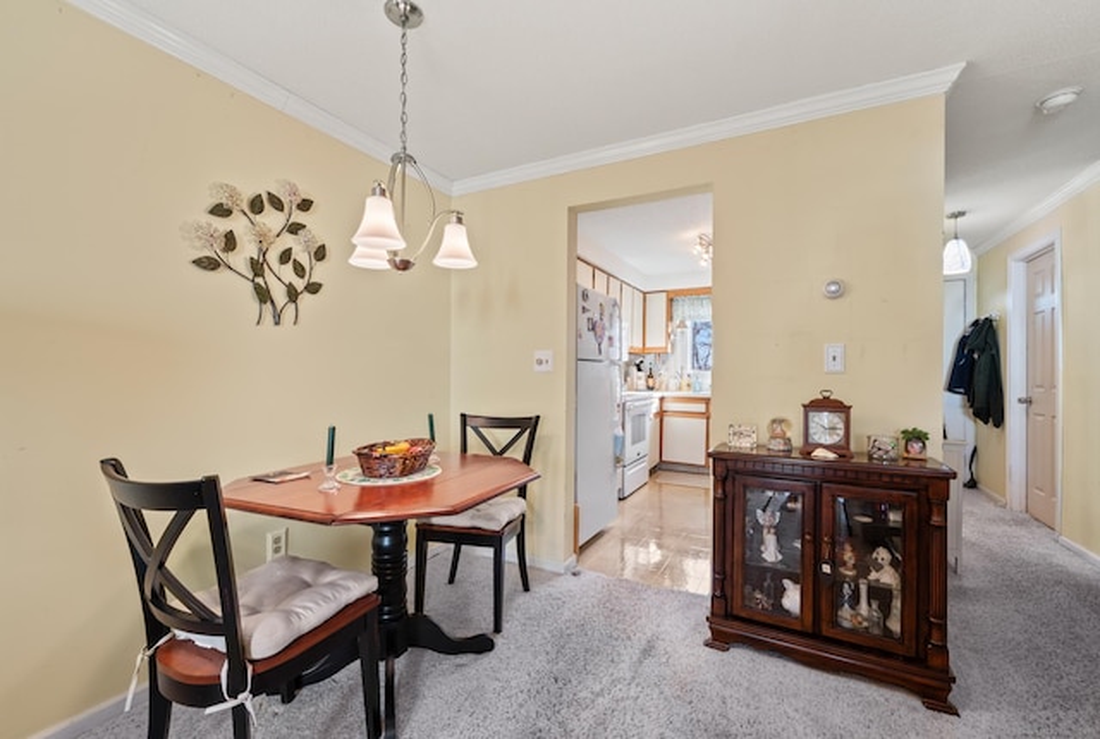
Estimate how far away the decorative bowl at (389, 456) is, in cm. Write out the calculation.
Edges: (354, 455), (434, 448)
True size ≈ 28.2 cm
Size in pixels = sqrt((434 - 354)^2 + (455 - 448)^2) = 80 px
Focal length ≈ 460 px
Depth = focal length * true size / size in pixels = 460 * 28.2 / 80 = 162.2 cm
